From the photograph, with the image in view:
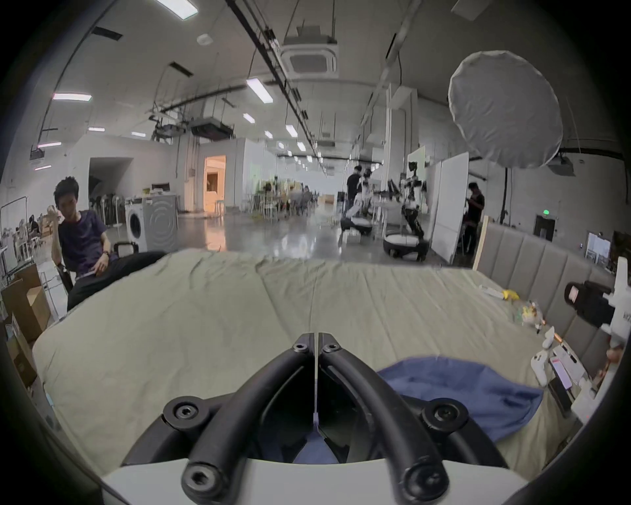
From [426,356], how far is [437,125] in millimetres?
8177

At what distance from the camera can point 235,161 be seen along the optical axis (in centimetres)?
608.1

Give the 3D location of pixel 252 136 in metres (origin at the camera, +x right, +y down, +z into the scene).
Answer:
(-2.627, -4.847, 6.490)

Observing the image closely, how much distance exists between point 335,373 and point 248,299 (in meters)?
0.578

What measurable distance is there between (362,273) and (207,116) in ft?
25.355

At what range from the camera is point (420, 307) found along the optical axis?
1.975 feet

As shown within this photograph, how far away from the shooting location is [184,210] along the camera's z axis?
5839 mm

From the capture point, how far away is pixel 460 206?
2167mm

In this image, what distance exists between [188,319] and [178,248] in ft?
7.941

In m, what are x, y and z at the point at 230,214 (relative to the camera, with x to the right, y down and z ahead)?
(-2.926, -1.321, 5.901)

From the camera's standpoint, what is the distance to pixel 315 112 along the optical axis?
6112mm

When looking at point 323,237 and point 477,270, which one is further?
point 323,237

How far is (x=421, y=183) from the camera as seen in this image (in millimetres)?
2237

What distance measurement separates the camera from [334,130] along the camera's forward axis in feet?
22.110

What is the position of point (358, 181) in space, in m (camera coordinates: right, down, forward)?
(0.962, -1.604, 3.940)

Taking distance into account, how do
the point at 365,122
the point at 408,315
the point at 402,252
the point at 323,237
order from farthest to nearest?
1. the point at 365,122
2. the point at 323,237
3. the point at 402,252
4. the point at 408,315

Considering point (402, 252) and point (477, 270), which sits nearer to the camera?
point (477, 270)

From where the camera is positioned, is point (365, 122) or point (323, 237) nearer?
point (323, 237)

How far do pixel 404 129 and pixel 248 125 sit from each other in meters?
5.813

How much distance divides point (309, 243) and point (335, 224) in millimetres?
1894

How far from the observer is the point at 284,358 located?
7.8cm

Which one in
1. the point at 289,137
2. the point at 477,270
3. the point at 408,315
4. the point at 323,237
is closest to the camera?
the point at 408,315

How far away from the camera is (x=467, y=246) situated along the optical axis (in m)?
3.359
